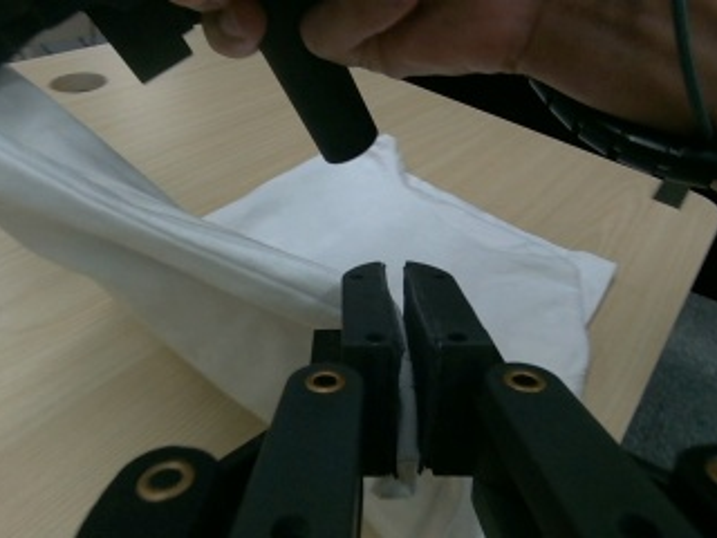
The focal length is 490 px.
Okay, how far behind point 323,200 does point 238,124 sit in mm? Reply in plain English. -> Point 238,124 is farther by 80 mm.
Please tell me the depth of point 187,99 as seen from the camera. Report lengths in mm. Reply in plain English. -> 447 mm from the camera.
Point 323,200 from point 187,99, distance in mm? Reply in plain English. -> I'd say 204 mm.
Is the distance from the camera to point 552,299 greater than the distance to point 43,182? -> Yes
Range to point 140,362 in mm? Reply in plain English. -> I'd say 227 mm.
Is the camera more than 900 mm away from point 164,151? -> No
